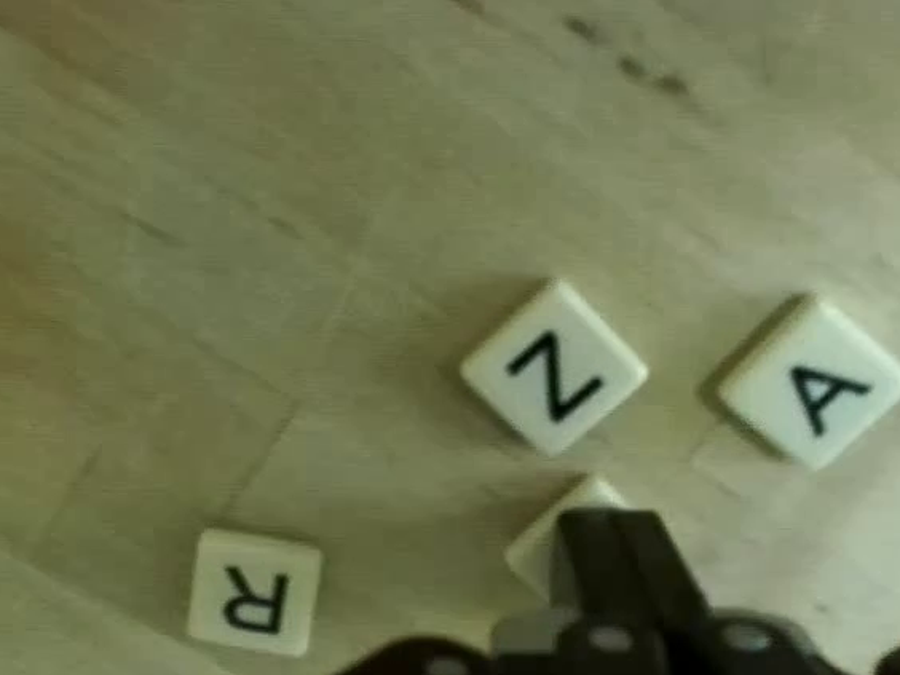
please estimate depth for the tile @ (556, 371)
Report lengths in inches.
The depth of the tile @ (556, 371) is 6 in.
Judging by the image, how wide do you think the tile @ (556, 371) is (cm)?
The width across the tile @ (556, 371) works out to 2 cm.
